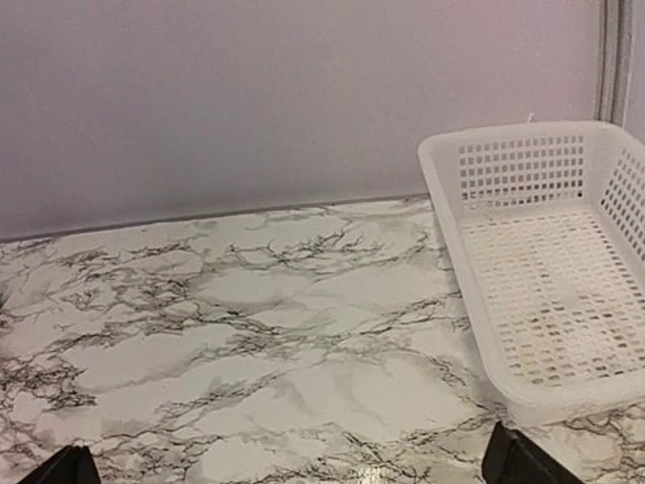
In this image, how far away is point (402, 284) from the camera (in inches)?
18.58

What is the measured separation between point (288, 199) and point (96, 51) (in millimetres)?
345

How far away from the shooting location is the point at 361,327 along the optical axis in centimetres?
43.5

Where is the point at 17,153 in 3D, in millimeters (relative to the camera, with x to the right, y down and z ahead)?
(-510, -153, 629)

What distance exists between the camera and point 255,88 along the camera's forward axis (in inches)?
21.42

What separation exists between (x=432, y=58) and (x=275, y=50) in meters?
0.189

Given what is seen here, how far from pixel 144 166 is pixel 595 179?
2.038 feet

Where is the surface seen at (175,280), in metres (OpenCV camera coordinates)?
(-0.182, 0.048, 0.541)

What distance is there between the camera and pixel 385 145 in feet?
1.896

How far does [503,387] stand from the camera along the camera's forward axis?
0.243 m

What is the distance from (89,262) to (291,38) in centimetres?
43.1

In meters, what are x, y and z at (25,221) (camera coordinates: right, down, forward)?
(-0.557, -0.040, 0.721)

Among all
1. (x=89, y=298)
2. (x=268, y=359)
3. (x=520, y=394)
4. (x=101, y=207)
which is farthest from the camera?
(x=101, y=207)

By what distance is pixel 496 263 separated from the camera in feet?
1.540

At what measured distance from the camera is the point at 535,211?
0.520 metres

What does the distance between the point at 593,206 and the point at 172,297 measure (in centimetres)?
53.6

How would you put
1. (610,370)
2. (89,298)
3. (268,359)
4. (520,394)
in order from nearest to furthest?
(520,394), (610,370), (268,359), (89,298)

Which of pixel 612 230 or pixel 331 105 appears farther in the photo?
pixel 331 105

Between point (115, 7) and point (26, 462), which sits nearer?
point (26, 462)

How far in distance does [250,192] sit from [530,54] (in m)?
0.425

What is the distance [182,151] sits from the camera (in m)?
0.608

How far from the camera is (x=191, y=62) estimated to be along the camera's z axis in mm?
526
